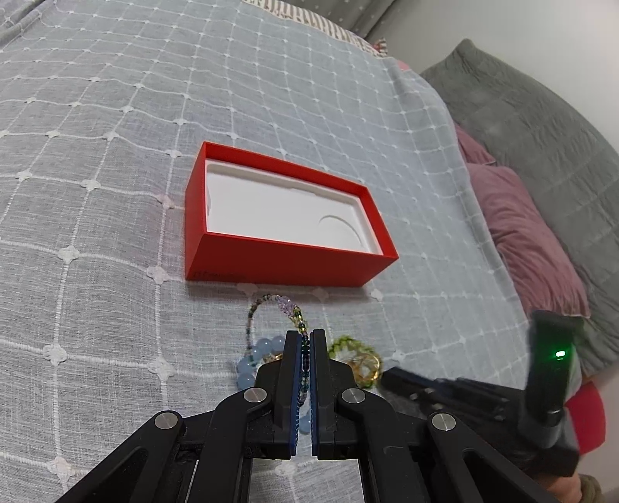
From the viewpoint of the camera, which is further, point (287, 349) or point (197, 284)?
point (197, 284)

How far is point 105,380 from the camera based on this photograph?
123 mm

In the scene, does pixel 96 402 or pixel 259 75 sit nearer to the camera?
pixel 96 402

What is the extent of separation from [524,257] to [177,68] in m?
0.857

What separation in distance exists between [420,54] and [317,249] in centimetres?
201.5

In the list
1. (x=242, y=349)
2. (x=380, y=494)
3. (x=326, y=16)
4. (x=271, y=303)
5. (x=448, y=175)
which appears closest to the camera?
(x=380, y=494)

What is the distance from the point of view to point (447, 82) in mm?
1188

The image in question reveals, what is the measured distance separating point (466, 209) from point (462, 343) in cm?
39.9

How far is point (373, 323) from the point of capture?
0.275m

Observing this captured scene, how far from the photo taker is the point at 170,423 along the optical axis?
0.064 m

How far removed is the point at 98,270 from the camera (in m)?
0.155

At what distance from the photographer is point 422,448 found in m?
0.061

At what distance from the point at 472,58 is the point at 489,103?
1.307ft

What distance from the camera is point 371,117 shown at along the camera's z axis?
0.675 meters

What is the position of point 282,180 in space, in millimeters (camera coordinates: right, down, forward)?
(-25, -72, 252)

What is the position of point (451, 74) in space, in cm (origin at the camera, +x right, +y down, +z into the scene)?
(78.7, -102.8, 117.6)

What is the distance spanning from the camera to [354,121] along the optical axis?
62.6cm
